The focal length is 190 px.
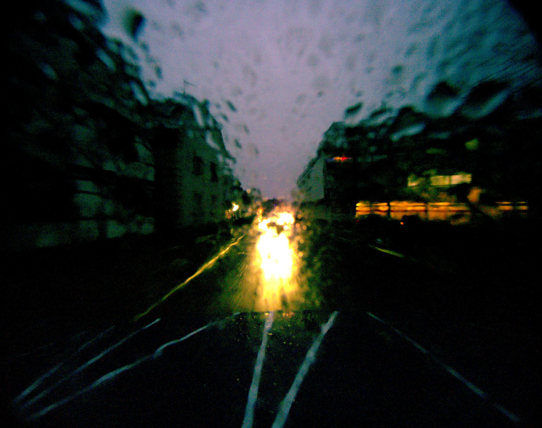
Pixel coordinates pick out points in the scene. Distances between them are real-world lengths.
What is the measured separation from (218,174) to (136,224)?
358 inches

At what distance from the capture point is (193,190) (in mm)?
11823

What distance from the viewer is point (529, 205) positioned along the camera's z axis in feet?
60.9

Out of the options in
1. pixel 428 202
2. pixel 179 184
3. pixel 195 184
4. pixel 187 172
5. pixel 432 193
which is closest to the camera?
pixel 179 184

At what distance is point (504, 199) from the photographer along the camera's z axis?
19.6 metres

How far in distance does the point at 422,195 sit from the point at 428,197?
75.1 inches

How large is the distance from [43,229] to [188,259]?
3.84 metres

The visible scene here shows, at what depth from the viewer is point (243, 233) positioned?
57.1 feet

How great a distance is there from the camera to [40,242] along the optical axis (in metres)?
4.83

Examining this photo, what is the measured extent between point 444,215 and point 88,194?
30164mm

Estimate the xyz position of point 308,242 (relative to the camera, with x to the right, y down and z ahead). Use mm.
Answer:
(2204, 1578, 11603)

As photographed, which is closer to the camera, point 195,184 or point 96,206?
point 96,206

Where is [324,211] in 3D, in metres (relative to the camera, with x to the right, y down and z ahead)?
(7.69, -0.67, 28.16)

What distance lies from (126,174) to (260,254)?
6108 millimetres

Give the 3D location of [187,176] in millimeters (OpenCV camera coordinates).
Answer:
(-4981, -2335, 11143)

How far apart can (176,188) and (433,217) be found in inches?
892

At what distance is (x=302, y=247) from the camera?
32.0 feet

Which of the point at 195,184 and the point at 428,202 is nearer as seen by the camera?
the point at 195,184

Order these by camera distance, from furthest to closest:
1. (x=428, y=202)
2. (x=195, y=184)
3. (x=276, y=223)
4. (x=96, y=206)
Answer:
(x=428, y=202) → (x=276, y=223) → (x=195, y=184) → (x=96, y=206)

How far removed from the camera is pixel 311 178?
34028mm

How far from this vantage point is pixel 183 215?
10812 millimetres

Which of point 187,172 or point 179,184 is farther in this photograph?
point 187,172

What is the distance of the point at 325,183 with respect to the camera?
24826 millimetres
